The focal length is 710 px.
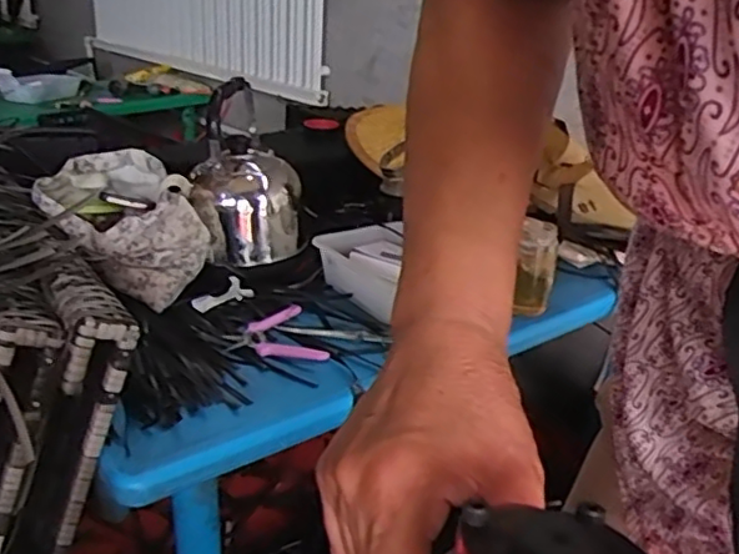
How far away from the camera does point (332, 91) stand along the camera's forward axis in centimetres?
237.4

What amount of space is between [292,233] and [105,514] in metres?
0.653

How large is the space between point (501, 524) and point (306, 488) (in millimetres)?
1306

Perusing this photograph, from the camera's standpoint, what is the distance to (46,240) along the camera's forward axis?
0.833 m

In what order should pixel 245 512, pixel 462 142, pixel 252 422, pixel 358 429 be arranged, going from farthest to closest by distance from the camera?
pixel 245 512, pixel 252 422, pixel 462 142, pixel 358 429

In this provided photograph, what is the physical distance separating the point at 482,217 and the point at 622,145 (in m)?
0.119

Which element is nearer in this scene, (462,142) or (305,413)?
(462,142)

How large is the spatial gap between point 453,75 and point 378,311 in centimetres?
77.1

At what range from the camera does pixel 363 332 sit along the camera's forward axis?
3.414 feet

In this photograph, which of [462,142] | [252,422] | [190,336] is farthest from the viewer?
[190,336]

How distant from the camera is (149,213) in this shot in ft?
3.340

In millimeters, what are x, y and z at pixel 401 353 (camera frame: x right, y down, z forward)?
(14, 33, 306)

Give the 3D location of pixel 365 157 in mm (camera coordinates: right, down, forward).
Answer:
(-10, -262, 1560)

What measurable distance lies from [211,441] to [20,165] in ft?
2.429

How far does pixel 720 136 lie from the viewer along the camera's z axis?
155 millimetres

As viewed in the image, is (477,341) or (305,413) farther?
(305,413)

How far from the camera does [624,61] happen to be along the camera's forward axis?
0.179 meters

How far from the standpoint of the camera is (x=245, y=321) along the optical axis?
1.069 meters

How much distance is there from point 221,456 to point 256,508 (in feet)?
2.219

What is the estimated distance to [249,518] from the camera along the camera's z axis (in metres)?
1.386

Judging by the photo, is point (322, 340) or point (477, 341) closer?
point (477, 341)

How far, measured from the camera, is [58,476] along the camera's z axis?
0.889 meters

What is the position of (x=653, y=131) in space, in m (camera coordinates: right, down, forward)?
(0.071, -0.036, 0.182)
